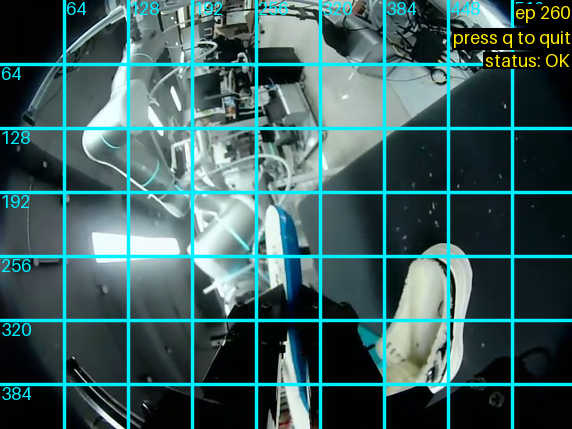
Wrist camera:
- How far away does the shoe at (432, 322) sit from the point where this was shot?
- 14 centimeters
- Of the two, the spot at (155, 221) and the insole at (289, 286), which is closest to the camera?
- The insole at (289, 286)
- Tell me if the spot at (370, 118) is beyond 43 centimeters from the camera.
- Yes
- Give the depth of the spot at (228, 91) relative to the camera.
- 166 centimeters
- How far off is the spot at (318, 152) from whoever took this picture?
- 189 centimeters
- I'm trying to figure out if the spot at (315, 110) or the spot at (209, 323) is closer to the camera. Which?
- The spot at (315, 110)
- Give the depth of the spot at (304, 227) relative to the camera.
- 70 centimeters
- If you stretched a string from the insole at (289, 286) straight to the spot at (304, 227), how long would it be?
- 61 centimeters
